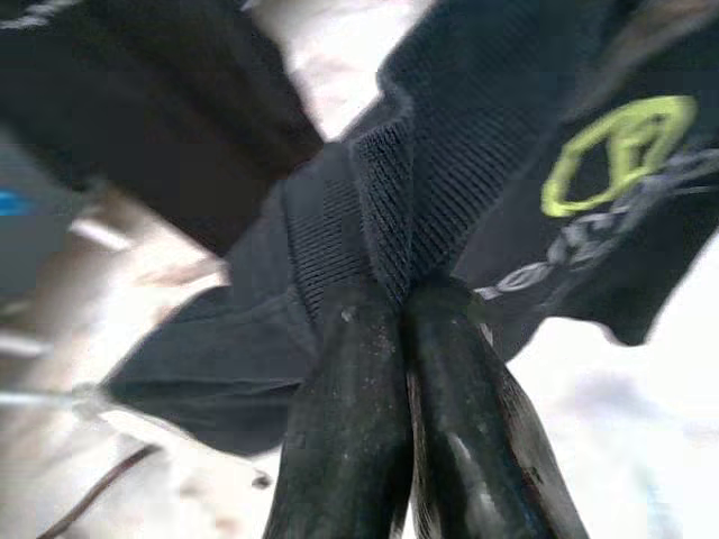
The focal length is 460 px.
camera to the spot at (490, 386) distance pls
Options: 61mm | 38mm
61mm
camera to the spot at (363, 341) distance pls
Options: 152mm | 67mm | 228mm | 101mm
67mm
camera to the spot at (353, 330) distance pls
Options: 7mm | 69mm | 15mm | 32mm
69mm
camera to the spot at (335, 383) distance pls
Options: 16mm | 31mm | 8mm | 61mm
61mm
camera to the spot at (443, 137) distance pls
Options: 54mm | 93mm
93mm
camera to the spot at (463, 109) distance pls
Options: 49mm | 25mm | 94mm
94mm
